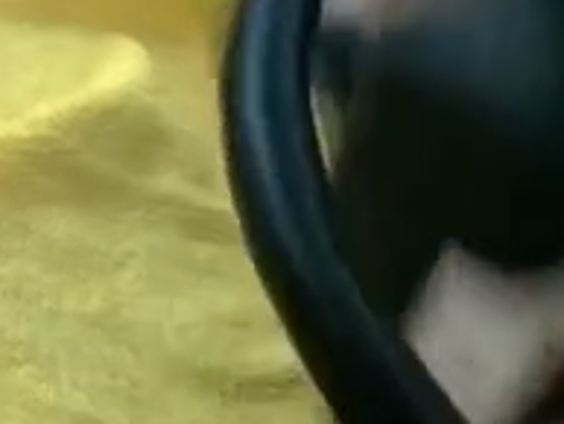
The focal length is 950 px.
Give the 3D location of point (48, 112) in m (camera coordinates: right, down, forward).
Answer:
(-0.086, -0.037, 0.345)

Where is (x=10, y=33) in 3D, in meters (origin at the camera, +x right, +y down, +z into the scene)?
(-0.109, -0.071, 0.377)

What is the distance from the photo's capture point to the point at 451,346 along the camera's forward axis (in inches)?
14.70

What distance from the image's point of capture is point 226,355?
0.318 m

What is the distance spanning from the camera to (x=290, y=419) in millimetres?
313

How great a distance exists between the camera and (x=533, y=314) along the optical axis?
1.327ft

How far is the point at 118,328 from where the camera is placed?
1.014 ft

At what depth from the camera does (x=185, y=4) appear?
41.2cm

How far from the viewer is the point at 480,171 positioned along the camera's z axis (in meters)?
0.156

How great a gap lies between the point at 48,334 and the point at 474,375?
0.540 feet

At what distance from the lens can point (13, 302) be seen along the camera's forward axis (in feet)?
0.980

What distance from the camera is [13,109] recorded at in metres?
0.349

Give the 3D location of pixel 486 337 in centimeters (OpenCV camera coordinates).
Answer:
(7.8, 5.0, 38.4)
